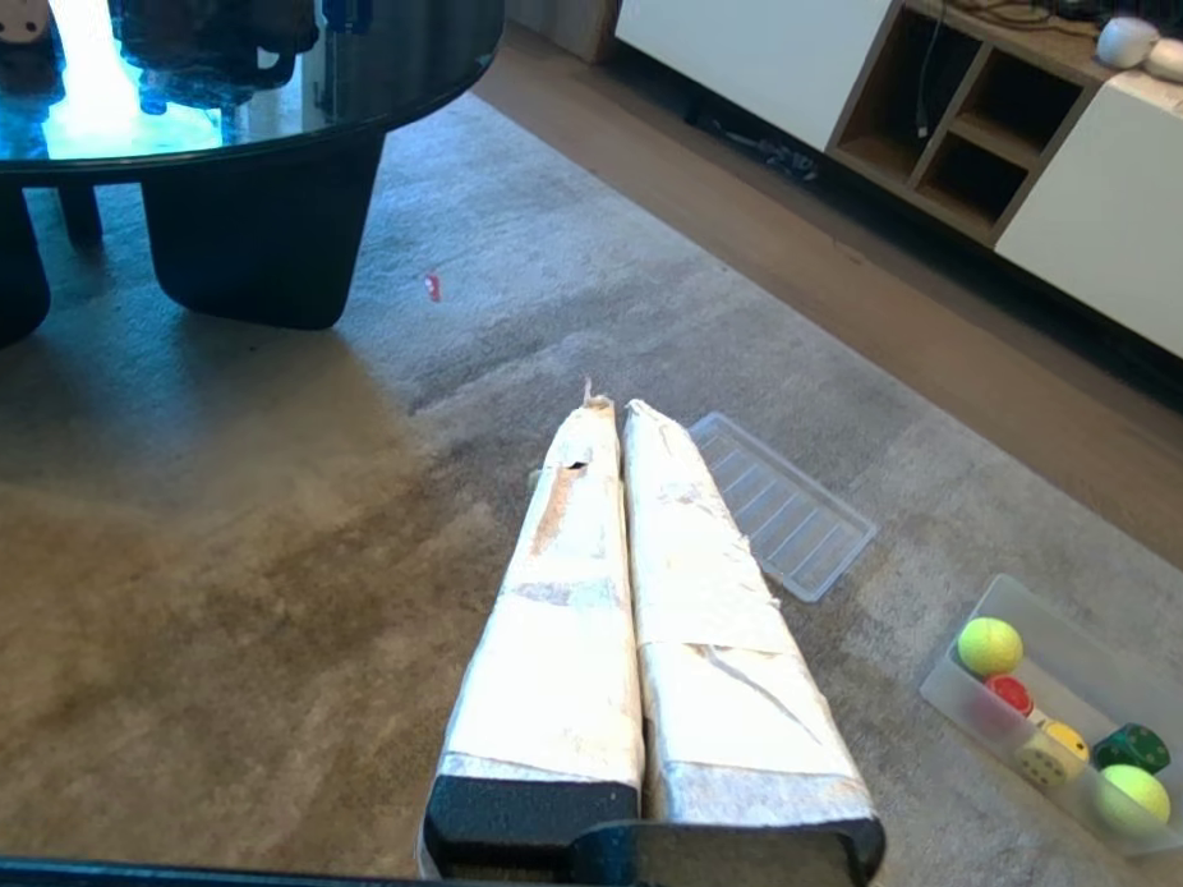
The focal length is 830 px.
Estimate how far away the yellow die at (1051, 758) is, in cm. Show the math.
Actual span: about 6.8 cm
Endpoints: (1031, 779), (1077, 733)
Span in the image = sqrt((1077 - 1031)^2 + (779 - 733)^2) = 65 px
Depth = focal length * actual span / span in the image = 830 * 6.8 / 65 = 86.8 cm
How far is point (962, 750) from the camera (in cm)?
89.2
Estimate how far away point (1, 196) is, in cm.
88.5
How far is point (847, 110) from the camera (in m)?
1.625
